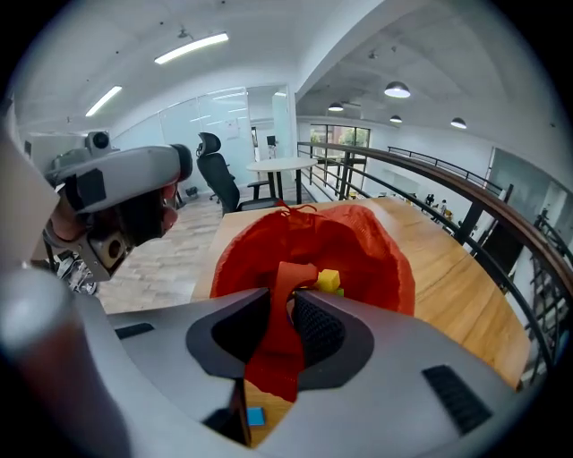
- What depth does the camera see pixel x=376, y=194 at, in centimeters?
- About 683.1 cm.
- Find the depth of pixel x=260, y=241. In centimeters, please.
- The camera is 15.8 cm from pixel x=260, y=241.
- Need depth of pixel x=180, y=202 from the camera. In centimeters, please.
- Estimated at 293.3 cm.
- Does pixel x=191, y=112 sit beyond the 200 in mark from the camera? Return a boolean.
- false
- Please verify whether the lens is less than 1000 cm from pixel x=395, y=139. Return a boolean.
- true
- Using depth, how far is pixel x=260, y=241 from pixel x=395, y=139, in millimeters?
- Around 8810 mm, point to point.
